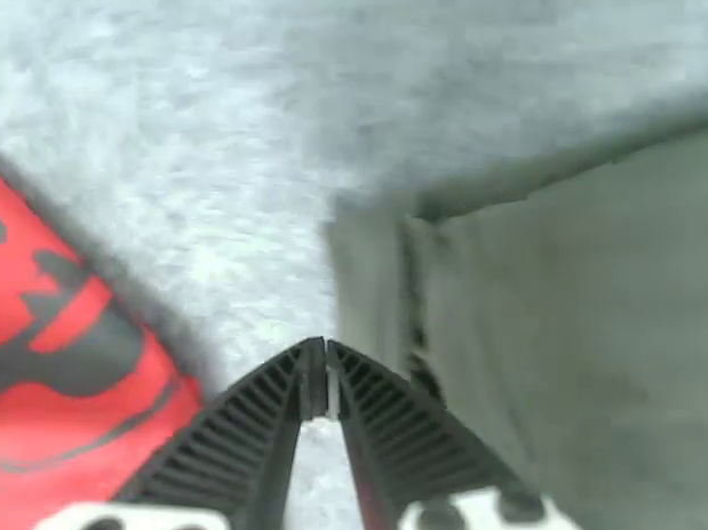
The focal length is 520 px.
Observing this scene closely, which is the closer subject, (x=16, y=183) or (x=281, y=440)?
(x=281, y=440)

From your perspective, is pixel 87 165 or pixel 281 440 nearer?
pixel 281 440

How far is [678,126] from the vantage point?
0.167 meters

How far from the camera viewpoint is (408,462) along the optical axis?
0.088 metres

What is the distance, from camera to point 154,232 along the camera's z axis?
0.181 metres

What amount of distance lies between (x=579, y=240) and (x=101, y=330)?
0.536 ft

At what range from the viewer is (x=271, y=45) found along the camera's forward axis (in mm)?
162

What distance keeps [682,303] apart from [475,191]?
8.3 centimetres

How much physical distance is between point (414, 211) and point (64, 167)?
0.119 m

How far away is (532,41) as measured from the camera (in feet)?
0.528

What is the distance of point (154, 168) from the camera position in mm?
174

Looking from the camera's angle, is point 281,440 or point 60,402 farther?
point 60,402

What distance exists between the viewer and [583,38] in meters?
0.160

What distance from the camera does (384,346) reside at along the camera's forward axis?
175 millimetres

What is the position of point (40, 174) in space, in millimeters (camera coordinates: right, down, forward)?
(-105, -31, 174)

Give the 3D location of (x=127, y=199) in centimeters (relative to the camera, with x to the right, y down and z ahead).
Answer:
(-7.7, -2.3, 17.7)

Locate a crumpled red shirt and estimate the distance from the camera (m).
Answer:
[58,378], 0.160 m
